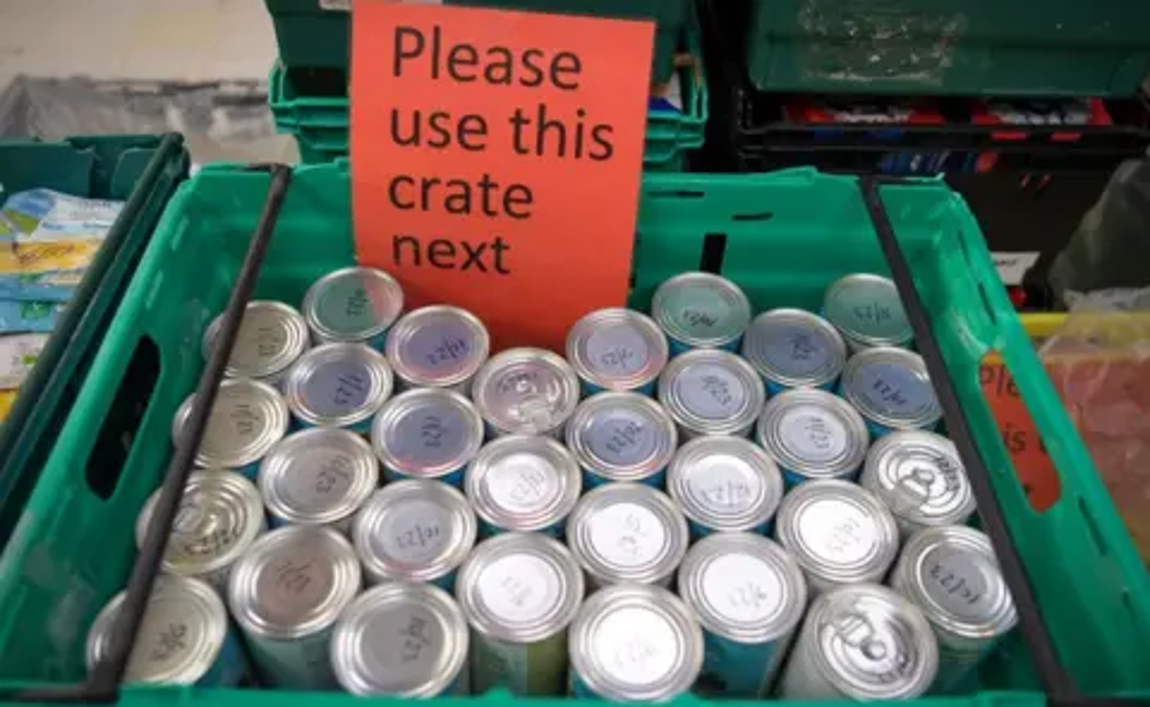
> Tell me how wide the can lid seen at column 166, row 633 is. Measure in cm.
It measures about 7.8 centimetres.
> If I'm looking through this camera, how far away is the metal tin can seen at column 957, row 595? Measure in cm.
About 81.8 centimetres from the camera.
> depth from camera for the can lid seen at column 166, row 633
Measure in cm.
Its depth is about 78.0 centimetres.
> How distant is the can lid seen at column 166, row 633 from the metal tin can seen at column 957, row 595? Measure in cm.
Roughly 44.1 centimetres.
